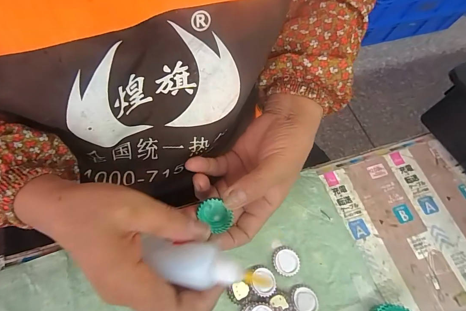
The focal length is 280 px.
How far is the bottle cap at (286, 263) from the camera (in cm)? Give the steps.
Endpoints: (285, 246), (285, 276)
Real span ≈ 3.2 cm
Span in pixels = 276 − 246 = 30 px
Distance from the camera = focal length × real span ÷ span in pixels = 280 × 3.2 ÷ 30 = 29.9 cm
